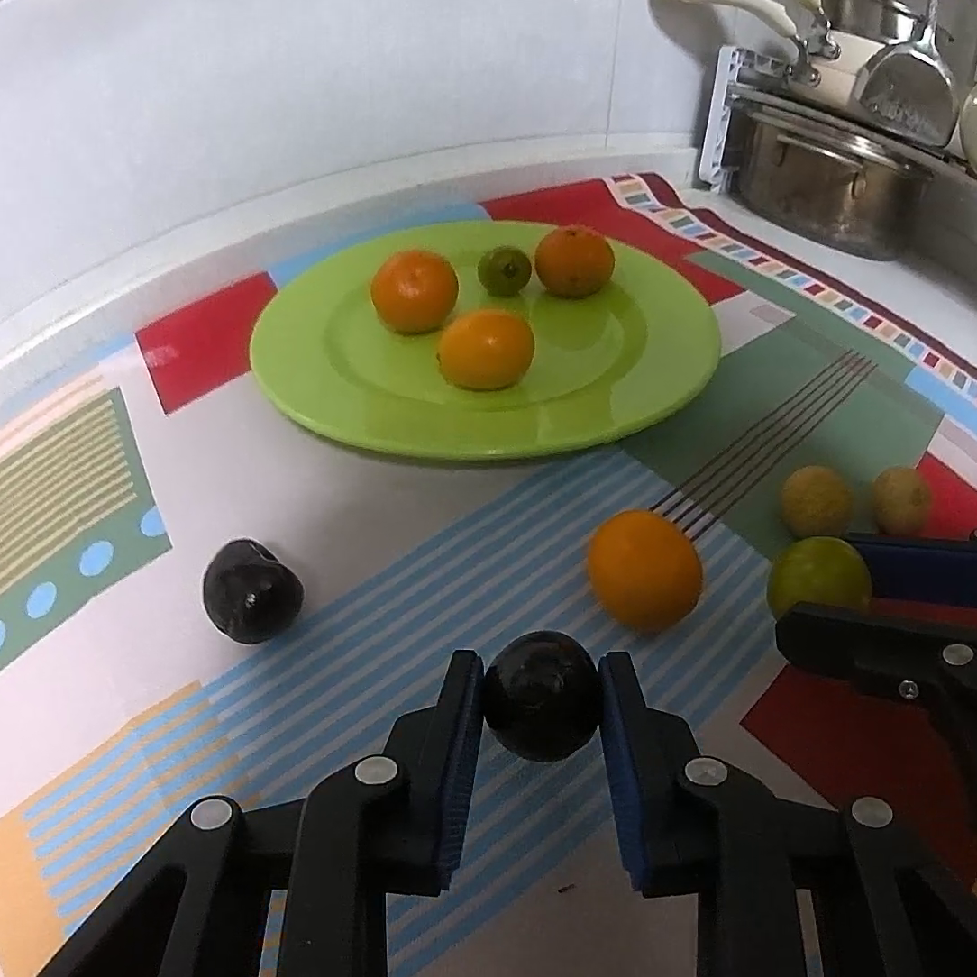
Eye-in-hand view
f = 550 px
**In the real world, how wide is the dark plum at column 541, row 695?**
Roughly 2.6 centimeters

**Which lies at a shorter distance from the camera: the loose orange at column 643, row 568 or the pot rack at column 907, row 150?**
The loose orange

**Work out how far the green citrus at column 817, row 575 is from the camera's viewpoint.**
Roughly 12.9 centimeters

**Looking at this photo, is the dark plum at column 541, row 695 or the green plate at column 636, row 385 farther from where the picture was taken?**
The green plate

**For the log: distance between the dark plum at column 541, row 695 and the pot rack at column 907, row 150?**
Roughly 49.7 centimeters

